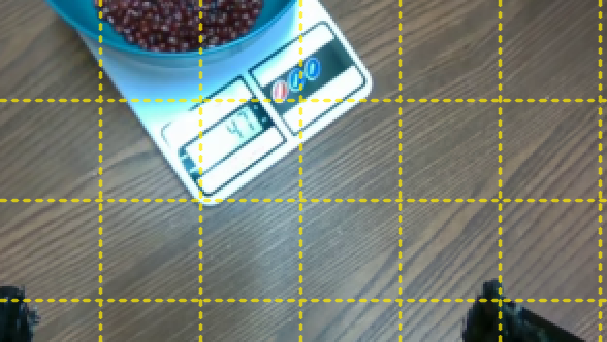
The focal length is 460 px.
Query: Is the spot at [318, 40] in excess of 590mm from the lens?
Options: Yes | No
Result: No
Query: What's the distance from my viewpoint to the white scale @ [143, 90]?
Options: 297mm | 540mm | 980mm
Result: 297mm
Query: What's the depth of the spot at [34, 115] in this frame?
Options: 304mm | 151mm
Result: 304mm
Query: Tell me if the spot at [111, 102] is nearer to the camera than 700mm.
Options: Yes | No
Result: Yes
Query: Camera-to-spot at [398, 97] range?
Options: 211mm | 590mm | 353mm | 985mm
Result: 353mm
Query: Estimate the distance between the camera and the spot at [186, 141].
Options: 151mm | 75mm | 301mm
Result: 301mm
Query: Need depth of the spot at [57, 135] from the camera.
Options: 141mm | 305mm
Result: 305mm
